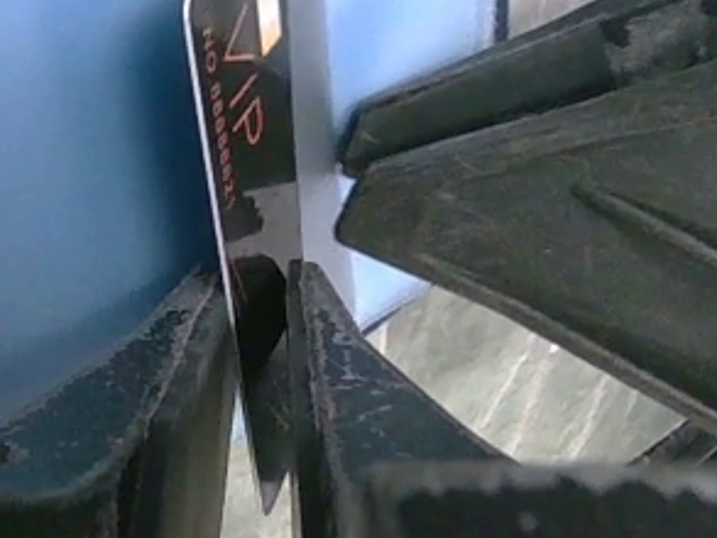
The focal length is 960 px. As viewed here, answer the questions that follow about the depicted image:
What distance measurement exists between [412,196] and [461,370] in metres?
0.111

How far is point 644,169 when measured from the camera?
0.458 ft

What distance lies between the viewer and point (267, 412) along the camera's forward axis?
0.503 feet

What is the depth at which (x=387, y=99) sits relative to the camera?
0.537 feet

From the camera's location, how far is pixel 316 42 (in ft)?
0.505

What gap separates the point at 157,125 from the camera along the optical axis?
0.457 feet

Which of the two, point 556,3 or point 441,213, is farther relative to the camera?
point 556,3

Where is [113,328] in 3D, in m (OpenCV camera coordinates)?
(-0.037, 0.009, 0.143)

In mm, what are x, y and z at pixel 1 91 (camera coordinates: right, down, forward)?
(-45, -22, 117)

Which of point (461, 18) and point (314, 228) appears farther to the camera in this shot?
point (461, 18)

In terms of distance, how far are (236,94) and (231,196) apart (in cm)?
1.4

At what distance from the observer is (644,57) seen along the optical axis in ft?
0.525

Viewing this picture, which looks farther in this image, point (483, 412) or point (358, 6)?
point (483, 412)

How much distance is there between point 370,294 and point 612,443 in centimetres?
19.5

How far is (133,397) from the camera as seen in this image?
91 mm

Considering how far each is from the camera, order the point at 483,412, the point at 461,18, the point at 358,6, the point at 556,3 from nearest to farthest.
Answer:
the point at 358,6, the point at 461,18, the point at 556,3, the point at 483,412

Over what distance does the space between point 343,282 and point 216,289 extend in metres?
0.049

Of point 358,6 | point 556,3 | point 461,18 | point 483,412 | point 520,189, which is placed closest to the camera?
point 520,189

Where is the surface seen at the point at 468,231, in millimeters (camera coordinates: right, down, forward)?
(16, -6, 146)

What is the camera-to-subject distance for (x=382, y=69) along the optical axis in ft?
0.564

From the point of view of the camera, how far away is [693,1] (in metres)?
0.158
